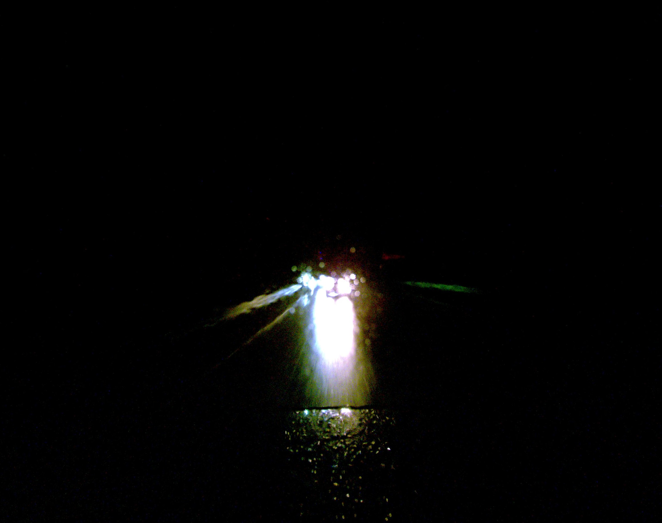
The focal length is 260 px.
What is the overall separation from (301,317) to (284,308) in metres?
2.70

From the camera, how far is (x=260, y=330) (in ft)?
25.6

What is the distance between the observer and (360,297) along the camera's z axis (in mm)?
18168

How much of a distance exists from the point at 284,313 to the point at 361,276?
63.7m

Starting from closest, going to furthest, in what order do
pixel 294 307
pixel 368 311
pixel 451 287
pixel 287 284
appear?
pixel 368 311 < pixel 294 307 < pixel 451 287 < pixel 287 284

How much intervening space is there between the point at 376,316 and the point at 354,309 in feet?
8.28

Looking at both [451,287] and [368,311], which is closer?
[368,311]

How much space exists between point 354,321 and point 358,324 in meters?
0.57

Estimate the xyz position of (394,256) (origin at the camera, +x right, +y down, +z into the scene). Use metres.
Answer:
(17.81, -1.44, 73.12)

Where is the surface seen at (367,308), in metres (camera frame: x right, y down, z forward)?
(1.72, 2.25, 12.15)

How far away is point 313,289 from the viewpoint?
99.5ft

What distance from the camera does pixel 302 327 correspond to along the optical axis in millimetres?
8321

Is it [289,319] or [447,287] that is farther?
[447,287]

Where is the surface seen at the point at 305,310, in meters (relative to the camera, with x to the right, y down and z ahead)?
(-1.24, 2.37, 12.49)

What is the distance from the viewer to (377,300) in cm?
1576

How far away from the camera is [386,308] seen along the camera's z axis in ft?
38.7

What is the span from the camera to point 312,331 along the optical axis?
7727mm

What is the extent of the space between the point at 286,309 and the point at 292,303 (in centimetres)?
283

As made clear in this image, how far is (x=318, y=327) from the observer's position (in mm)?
8224

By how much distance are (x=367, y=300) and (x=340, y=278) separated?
254 inches

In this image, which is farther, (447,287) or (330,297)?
(330,297)

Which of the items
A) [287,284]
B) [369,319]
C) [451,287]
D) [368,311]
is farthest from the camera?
[287,284]

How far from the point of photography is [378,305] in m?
13.5
